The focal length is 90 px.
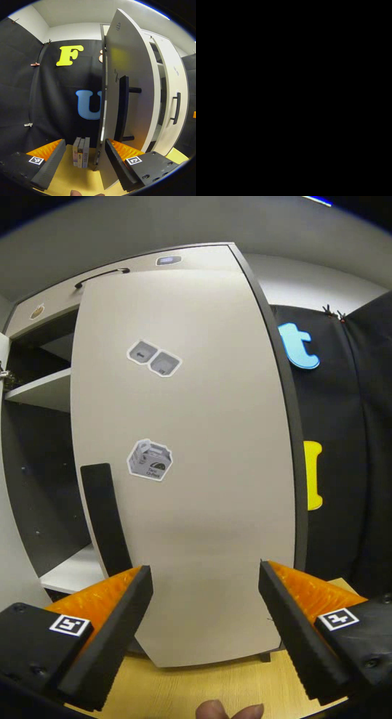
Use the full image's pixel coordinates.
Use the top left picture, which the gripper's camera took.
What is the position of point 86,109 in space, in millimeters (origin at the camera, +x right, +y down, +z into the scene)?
(-111, 135, 856)

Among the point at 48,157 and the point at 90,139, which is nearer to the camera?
the point at 48,157

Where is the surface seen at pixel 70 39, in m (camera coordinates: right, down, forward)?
(-0.342, -0.918, 0.904)

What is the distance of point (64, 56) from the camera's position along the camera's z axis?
2.821ft

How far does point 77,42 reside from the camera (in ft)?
2.980

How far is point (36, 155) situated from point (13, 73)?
31.39 inches

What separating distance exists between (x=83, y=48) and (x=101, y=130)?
1.035 metres

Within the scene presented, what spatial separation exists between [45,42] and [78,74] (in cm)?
82.5

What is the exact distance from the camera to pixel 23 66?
1.800 ft

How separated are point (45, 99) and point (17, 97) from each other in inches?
12.02

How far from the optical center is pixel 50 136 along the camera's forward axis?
77.6 cm

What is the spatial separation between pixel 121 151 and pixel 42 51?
4.156ft

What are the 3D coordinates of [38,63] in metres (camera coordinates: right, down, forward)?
(-0.656, -0.459, 0.755)

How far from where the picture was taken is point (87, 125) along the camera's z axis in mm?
844

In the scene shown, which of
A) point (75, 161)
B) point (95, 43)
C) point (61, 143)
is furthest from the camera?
point (95, 43)

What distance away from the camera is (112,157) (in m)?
0.091

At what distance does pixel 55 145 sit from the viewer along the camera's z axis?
0.102m

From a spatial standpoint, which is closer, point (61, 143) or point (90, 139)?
point (61, 143)

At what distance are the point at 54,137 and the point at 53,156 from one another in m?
0.934

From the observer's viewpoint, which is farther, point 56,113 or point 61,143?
point 56,113

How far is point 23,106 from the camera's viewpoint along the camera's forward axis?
0.588 m

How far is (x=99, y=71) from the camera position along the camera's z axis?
0.888 m

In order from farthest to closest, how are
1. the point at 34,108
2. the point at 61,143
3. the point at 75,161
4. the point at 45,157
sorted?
the point at 34,108 → the point at 75,161 → the point at 61,143 → the point at 45,157
